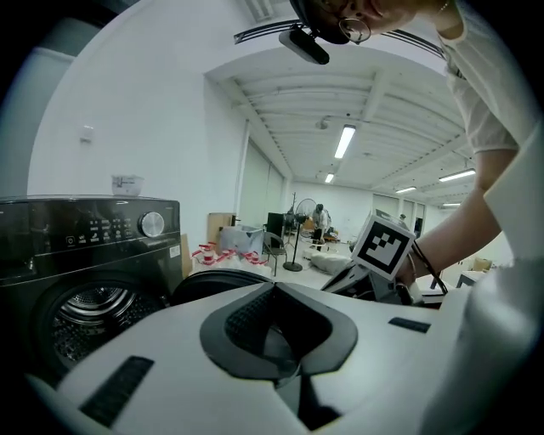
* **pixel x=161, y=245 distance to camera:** 29 cm
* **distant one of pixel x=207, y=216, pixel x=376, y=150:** Pixel x=376, y=150
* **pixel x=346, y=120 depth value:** 176 cm
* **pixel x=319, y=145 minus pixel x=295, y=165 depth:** -173 cm
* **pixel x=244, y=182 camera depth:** 244 cm
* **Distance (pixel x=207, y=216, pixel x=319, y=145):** 299 cm
